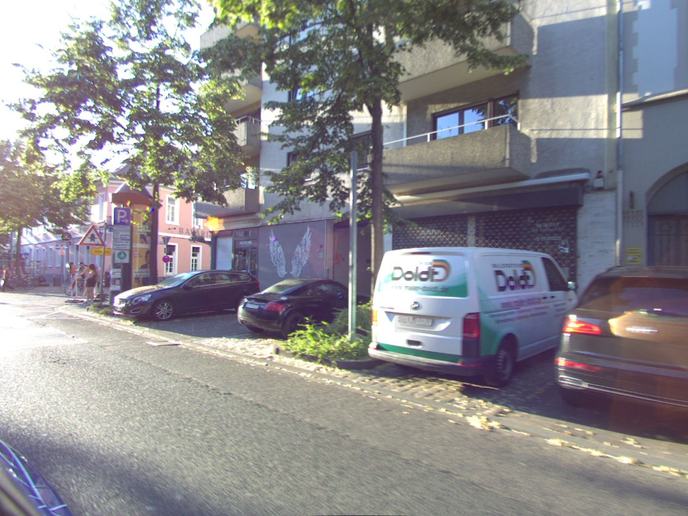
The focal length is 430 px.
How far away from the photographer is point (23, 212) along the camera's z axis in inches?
1236

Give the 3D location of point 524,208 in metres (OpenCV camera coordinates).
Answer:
(4.78, -1.27, 11.14)

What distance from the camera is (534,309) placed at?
249 inches

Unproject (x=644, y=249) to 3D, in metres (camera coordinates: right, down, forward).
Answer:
(6.92, -0.19, 9.55)

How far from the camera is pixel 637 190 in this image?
967 centimetres

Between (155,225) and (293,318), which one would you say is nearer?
(293,318)

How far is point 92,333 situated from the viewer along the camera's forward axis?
10.9 metres

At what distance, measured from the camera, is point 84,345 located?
9.16m

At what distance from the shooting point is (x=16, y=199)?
31.2m

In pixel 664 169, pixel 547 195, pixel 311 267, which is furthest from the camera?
pixel 311 267

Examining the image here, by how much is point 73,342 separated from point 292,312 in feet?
15.3

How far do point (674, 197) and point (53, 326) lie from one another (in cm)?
1584

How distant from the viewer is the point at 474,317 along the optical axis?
17.7ft

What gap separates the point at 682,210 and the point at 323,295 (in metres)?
8.33

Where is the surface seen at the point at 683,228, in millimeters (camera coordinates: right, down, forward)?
(7708, -639, 9389)

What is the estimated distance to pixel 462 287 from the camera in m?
5.41

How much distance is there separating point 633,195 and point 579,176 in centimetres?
123

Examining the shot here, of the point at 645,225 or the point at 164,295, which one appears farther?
the point at 164,295

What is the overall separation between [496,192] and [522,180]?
84 cm

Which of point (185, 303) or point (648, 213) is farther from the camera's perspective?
point (185, 303)

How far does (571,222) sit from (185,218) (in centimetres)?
3424

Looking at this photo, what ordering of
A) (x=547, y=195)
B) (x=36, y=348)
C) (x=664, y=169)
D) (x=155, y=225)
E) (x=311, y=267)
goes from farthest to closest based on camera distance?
(x=311, y=267)
(x=155, y=225)
(x=547, y=195)
(x=664, y=169)
(x=36, y=348)

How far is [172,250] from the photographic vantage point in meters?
37.3
